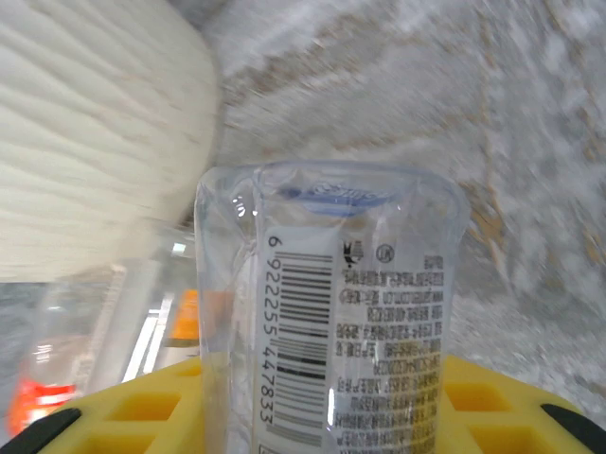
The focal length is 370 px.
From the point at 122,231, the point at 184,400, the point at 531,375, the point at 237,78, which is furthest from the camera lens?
the point at 237,78

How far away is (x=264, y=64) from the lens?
23.8 cm

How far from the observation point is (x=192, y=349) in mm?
179

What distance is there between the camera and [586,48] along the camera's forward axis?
0.15 m

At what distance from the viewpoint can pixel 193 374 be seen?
77 mm

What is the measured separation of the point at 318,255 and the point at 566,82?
0.518 feet

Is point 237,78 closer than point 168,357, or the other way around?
point 168,357

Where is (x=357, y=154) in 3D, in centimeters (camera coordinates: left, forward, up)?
(-2.8, 19.2, 3.8)

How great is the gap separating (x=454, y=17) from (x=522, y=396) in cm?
18.1

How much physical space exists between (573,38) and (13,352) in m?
0.44

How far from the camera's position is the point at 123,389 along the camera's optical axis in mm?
70

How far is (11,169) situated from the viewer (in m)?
0.15

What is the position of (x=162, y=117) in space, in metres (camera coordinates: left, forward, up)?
(0.077, 0.201, 0.060)

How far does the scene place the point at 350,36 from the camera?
0.687 ft

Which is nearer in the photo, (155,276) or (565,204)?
(565,204)

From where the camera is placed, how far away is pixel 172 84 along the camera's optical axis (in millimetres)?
207

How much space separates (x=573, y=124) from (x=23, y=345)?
0.41m
